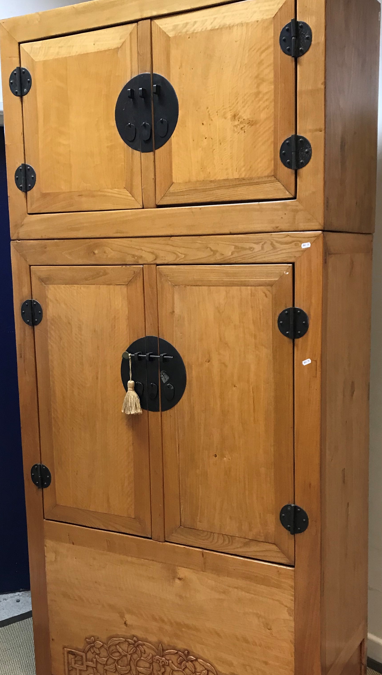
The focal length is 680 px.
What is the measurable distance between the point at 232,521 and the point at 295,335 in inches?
20.5

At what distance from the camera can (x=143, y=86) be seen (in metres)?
1.74

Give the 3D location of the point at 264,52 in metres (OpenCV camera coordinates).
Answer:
(0.17, -0.65, 1.58)

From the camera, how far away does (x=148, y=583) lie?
190cm

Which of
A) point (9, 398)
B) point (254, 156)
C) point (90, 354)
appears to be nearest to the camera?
point (254, 156)

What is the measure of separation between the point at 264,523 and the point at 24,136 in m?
1.25

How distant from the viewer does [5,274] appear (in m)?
2.64

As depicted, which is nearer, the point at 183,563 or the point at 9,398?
the point at 183,563

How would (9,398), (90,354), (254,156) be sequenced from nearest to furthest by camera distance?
(254,156)
(90,354)
(9,398)

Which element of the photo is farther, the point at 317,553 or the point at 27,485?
the point at 27,485

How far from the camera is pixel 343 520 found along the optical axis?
5.96 ft

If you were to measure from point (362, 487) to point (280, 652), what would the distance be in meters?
0.52

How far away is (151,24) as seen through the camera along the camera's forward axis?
1.72 metres

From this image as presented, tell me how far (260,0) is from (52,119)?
65 cm

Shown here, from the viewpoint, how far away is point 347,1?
1.64 metres

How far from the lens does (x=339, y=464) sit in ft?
5.79

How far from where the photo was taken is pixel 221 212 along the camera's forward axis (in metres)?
1.68

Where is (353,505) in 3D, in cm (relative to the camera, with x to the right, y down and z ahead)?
(46, 47, 190)

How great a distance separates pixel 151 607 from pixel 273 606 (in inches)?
14.9

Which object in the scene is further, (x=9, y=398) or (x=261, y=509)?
(x=9, y=398)

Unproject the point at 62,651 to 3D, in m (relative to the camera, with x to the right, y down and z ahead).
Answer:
(-0.39, 0.96, 2.06)

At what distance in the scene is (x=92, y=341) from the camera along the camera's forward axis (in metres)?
1.91

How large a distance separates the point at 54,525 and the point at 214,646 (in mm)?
591
